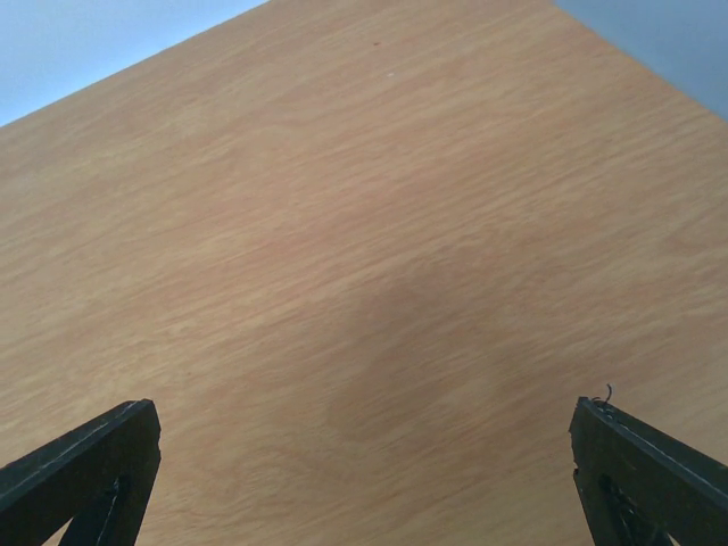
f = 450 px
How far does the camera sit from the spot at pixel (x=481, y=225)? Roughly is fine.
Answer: around 0.20 m
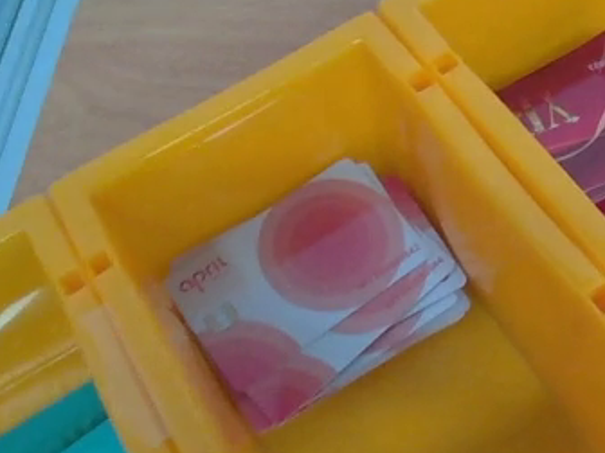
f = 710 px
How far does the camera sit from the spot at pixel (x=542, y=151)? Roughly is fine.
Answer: around 0.20 m
